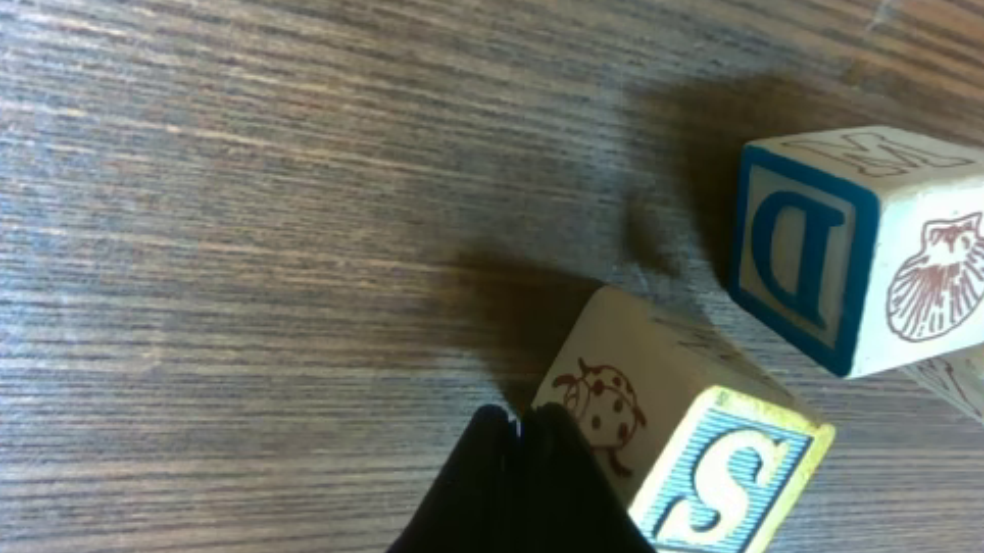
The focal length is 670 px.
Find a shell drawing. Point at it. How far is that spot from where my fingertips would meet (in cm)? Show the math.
Where the fingertips would meet: at (520, 438), depth ≈ 9.5 cm
Shell drawing: at (940, 286), depth ≈ 9.5 cm
Ahead = object depth - fingertip depth = 9.5 - 9.5 = 0.0 cm
Right of the fingertips ≈ 6.0 cm
Down from the fingertips ≈ -2.2 cm
Straight-line distance = √(ahead² + right² + down²) = √(0.0² + 6.0² + (-2.2)²) = 6.4 cm
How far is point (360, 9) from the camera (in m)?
0.085
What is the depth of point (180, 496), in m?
0.098
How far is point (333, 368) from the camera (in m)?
0.099
